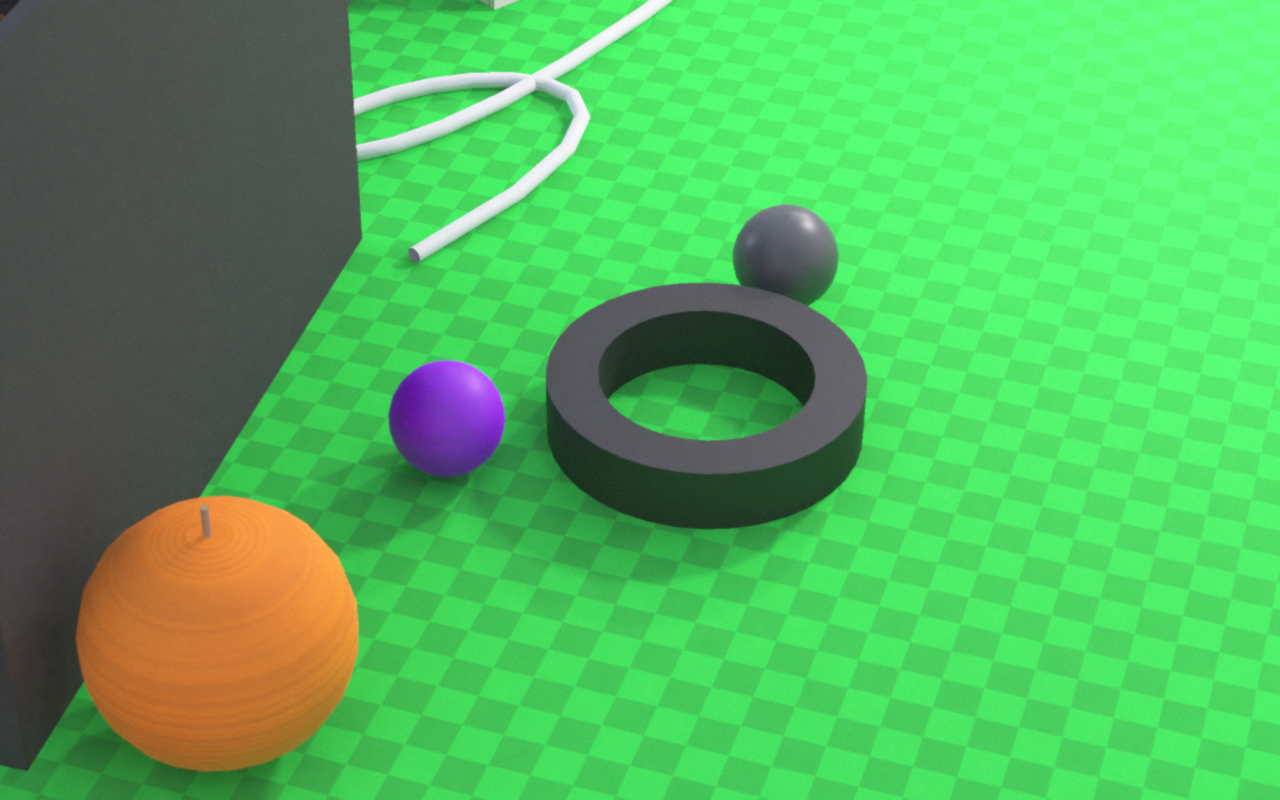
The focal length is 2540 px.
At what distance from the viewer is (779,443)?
2.808 feet

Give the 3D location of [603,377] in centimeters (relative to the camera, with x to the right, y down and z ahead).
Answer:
(-1.3, -0.8, 90.3)

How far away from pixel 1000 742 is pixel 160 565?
0.850 ft

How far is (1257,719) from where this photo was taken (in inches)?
31.01

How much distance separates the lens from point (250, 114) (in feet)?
2.804

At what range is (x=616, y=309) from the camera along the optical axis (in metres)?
0.917

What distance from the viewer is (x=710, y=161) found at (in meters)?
1.044

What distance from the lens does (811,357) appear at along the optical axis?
89.5cm

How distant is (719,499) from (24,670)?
23.5cm

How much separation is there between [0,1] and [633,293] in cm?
24.3

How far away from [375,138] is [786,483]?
0.954 ft

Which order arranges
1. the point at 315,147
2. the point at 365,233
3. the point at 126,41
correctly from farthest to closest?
the point at 365,233 > the point at 315,147 > the point at 126,41

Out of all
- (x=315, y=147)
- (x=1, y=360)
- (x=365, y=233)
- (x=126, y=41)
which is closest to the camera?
(x=1, y=360)

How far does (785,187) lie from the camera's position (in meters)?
1.029

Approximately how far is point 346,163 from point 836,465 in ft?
0.754

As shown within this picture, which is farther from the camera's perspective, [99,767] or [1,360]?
[99,767]

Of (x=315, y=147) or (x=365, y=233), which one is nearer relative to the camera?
(x=315, y=147)

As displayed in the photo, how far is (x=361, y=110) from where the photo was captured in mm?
1067

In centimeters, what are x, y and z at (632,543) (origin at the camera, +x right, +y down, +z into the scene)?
(-0.3, 4.8, 85.1)

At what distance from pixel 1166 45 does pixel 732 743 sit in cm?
48.4

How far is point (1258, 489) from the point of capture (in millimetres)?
878

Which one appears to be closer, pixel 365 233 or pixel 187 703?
pixel 187 703

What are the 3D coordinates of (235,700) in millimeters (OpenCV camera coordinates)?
(-114, 85, 720)
